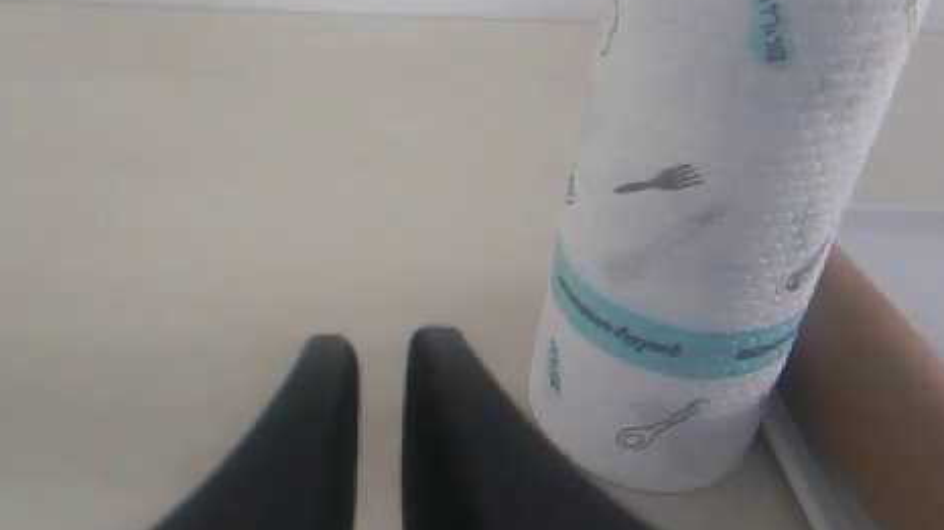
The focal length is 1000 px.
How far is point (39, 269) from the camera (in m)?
0.425
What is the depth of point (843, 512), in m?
0.339
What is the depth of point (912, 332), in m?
0.336
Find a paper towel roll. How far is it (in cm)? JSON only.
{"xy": [731, 106], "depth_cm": 26.0}
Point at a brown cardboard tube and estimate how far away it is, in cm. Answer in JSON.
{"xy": [926, 431], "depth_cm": 31.0}
